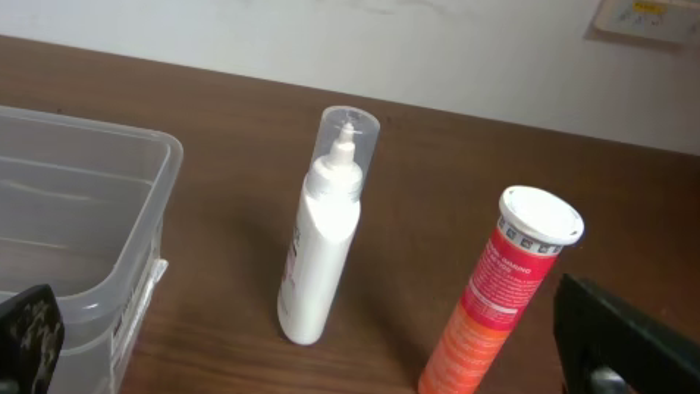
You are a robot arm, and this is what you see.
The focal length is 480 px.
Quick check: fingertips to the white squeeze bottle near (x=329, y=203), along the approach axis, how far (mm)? 130
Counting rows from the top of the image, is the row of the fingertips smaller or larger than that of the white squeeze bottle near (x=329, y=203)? larger
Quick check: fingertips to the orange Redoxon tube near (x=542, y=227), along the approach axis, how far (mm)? 90
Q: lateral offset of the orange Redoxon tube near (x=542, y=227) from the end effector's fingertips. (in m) 0.104 right
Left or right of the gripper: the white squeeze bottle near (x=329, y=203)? right
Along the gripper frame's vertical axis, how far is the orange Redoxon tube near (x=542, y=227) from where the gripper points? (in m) 0.043 down
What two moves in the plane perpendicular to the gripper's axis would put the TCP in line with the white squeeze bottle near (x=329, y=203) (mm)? 20 right / 57 down
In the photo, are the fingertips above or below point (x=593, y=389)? above
